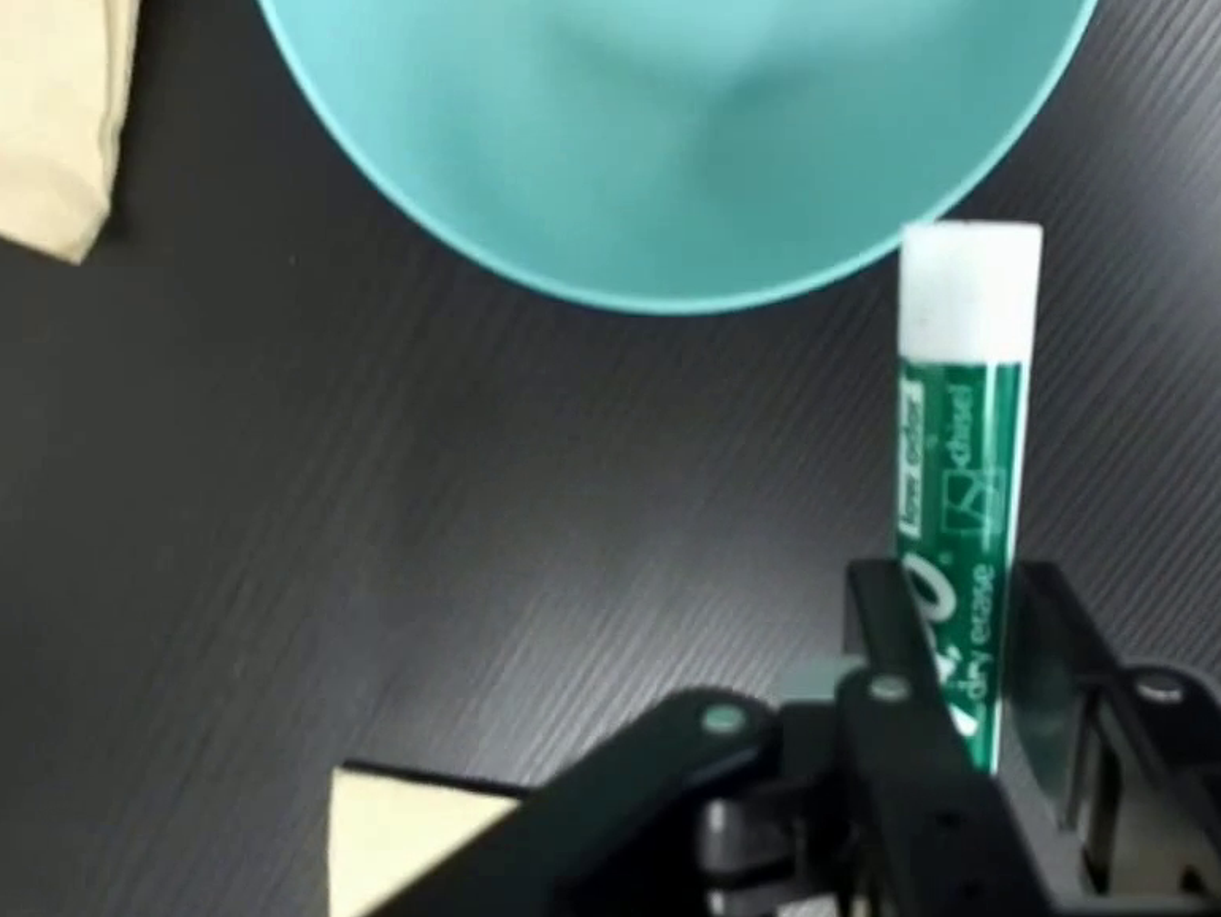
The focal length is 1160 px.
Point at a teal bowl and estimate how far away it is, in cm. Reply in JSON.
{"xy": [665, 116], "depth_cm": 30.2}
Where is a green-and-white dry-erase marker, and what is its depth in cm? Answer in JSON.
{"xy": [968, 259], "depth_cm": 14.7}
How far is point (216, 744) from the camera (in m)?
0.37
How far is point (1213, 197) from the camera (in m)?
0.29
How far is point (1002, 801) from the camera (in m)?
0.10
